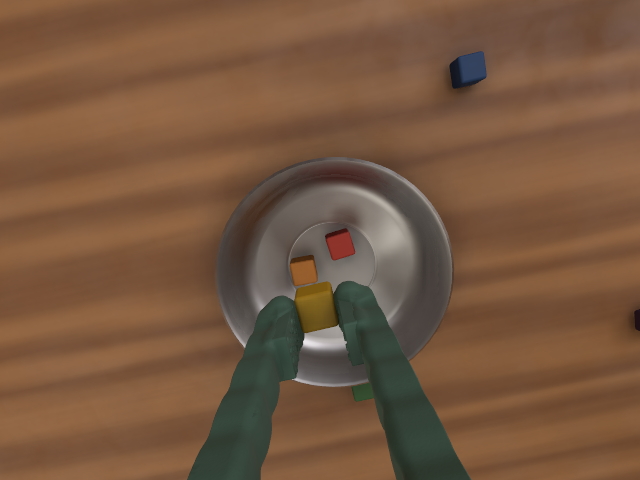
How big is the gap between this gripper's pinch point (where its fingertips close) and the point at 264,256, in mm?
106

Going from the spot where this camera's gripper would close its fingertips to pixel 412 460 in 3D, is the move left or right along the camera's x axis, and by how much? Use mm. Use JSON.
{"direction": "right", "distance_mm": 19}

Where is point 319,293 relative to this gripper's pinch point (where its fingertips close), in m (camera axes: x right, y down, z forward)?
(0.000, -0.012, -0.008)

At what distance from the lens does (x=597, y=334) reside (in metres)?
0.295

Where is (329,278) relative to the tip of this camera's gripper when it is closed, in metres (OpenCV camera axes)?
(0.008, -0.006, 0.105)

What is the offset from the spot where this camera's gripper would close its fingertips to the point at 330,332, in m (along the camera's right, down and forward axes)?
(0.009, 0.036, 0.107)

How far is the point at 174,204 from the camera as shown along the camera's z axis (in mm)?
270

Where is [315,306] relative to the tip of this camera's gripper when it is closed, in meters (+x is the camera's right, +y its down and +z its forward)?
(-0.001, -0.006, -0.008)

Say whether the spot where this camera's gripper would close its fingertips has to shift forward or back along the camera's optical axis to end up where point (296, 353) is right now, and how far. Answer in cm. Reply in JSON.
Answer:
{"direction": "back", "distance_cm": 2.2}

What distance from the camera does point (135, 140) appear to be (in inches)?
10.25

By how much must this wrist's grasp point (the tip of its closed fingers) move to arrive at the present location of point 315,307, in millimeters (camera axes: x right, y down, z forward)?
(-1, -5, -8)

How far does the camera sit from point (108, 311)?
0.936 feet

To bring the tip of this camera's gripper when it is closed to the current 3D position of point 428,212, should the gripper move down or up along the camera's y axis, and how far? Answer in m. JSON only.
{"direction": "up", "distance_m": 0.054}

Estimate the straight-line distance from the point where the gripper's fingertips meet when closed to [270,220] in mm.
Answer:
107

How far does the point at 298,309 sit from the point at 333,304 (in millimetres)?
16

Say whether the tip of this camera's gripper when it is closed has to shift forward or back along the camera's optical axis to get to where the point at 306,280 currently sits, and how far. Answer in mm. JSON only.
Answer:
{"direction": "forward", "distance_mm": 87}

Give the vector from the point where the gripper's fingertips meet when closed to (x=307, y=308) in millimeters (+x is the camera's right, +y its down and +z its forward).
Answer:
(-5, -5, -8)

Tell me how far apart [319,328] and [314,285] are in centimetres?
2.1

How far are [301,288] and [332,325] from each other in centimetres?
2.4

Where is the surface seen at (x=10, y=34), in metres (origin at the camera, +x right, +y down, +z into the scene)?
(-0.216, -0.143, 0.246)
